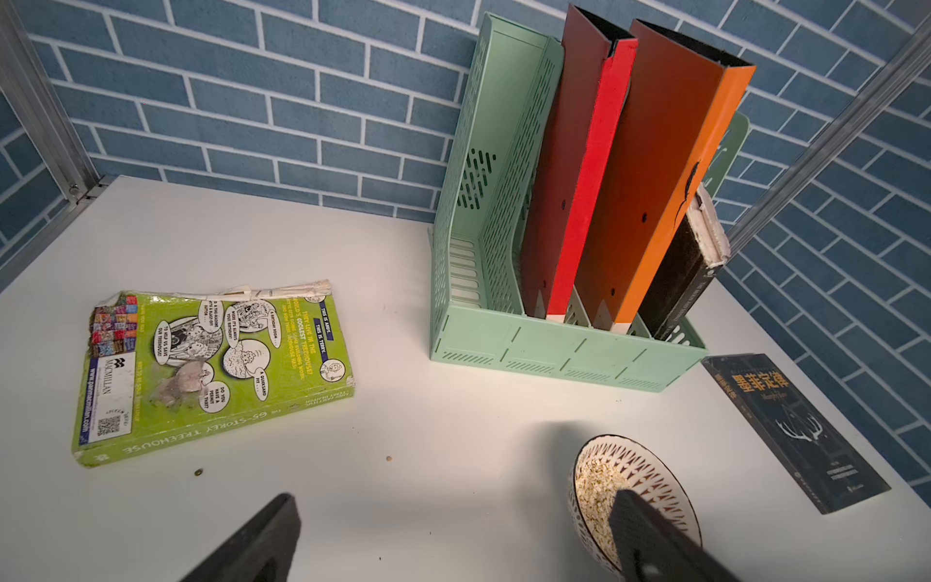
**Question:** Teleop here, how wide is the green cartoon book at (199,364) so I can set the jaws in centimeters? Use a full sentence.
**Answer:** The green cartoon book at (199,364) is roughly 13.0 cm across.

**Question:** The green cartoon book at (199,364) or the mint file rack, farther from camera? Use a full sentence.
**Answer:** Comparing the mint file rack and the green cartoon book at (199,364), the more distant object is the mint file rack.

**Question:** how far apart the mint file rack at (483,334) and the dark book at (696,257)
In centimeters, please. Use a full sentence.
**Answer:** A string stretched from the mint file rack at (483,334) to the dark book at (696,257) would measure 21.1 cm.

